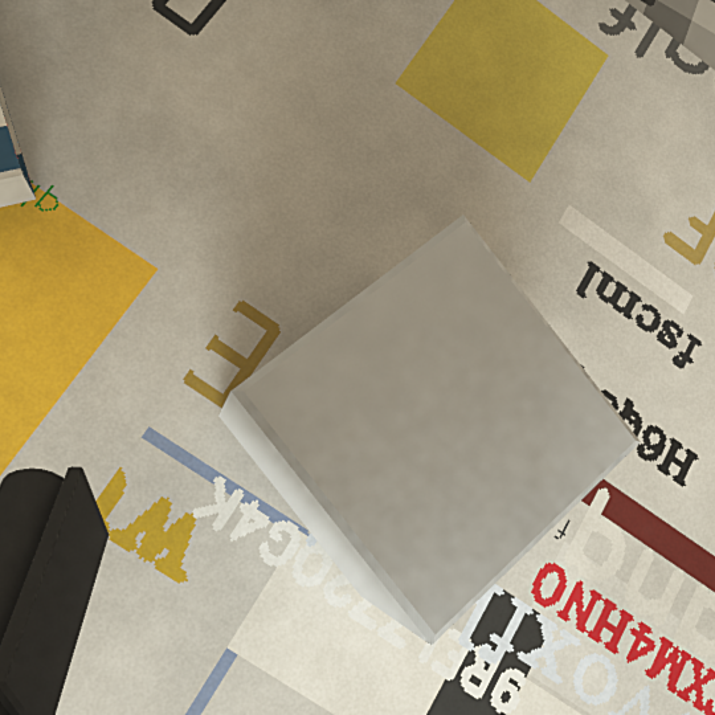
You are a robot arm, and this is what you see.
Lateral shift needed to align the end effector with point (591, 17) in cm? Roughly is fine. Just the number. Positive means right.
Answer:
+5
how much further forward from fingertips to point (591, 17)
Use cm. Roughly is fine. Just the number.
Answer:
15
Depth estimate for the block at (429, 430), please. Use cm. Roughly is fine. Just the number.
Answer:
12
